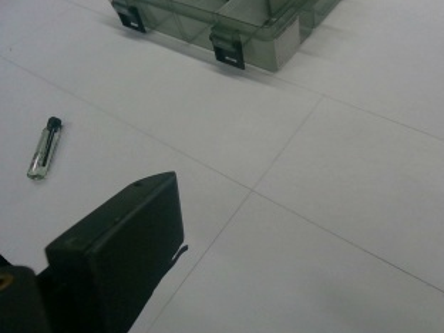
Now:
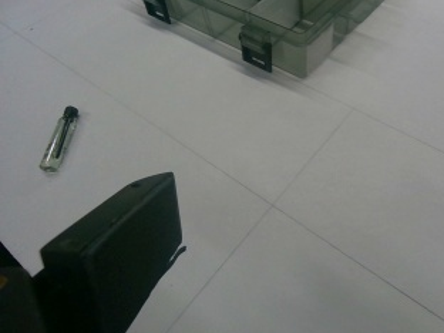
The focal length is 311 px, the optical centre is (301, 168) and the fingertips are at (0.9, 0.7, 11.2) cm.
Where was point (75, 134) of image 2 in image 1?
[60, 143]
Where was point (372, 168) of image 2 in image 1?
[345, 148]
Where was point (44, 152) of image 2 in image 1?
[31, 162]
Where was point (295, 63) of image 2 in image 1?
[265, 58]
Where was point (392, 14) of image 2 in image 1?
[355, 6]
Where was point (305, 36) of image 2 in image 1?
[270, 30]
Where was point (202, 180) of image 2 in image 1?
[184, 173]
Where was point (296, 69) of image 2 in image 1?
[267, 63]
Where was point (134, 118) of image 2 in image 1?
[116, 123]
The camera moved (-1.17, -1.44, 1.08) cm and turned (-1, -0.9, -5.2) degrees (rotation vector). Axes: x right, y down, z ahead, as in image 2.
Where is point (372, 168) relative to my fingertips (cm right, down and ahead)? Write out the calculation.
Same point in image 1: (345, 148)
Lens distortion: small
Corrected for the turn = (345, 148) rotated by (1, 0.9, 5.2) degrees = (352, 147)
Parallax in y = 147 - 168 = -21 px
Pixels from centre = 147 - 168 = -21 px
Depth = (focal length · move down - pixels from centre · move ahead) / parallax = (311 · (-1.44) - (-21) · 1.08) / (-21) = (-447.84 - (-22.68)) / (-21) = -425.16 / (-21) = 20.2 cm
Right of the camera = (x - centre x) · depth / focal length = (372 - 301) · 20.2 / 311 = 4.6 cm
Down from the camera = (y - centre y) · depth / focal length = (168 - 168) · 20.2 / 311 = 0.0 cm
Offset = (right, down, depth) - fingertips = (4.6, 0.0, 20.2) - (0.9, 0.7, 11.2) = (3.7, -0.7, 9.0) cm
Between the fingers? no
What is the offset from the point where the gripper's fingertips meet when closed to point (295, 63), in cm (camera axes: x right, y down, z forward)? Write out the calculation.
Same point in image 1: (265, 58)
Lens distortion: small
Corrected for the turn = (265, 58) rotated by (1, 0.9, 5.2) degrees = (280, 49)
Parallax in x = 280 - 295 = -15 px
Pixels from centre = 280 - 301 = -21 px
Depth = (focal length · move right - pixels from centre · move ahead) / parallax = (311 · (-1.17) - (-21) · 1.08) / (-15) = (-363.87 - (-22.68)) / (-15) = -341.19 / (-15) = 22.7 cm
Right of the camera = (x - centre x) · depth / focal length = (295 - 301) · 22.7 / 311 = -0.4 cm
Down from the camera = (y - centre y) · depth / focal length = (63 - 168) · 22.7 / 311 = -7.7 cm
Offset = (right, down, depth) - fingertips = (-0.4, -7.7, 22.7) - (0.9, 0.7, 11.2) = (-1.3, -8.4, 11.5) cm
Between the fingers? no
